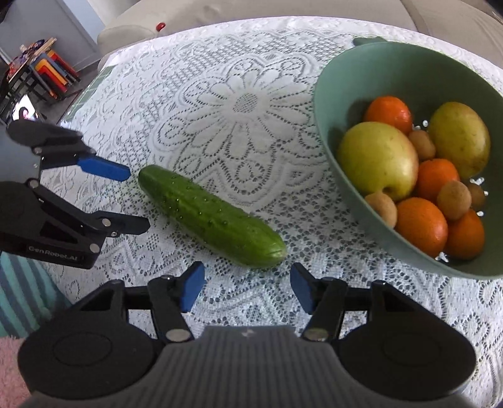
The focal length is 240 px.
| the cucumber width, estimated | 32 mm. |
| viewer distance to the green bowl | 144 mm. |
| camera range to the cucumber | 140 mm. |
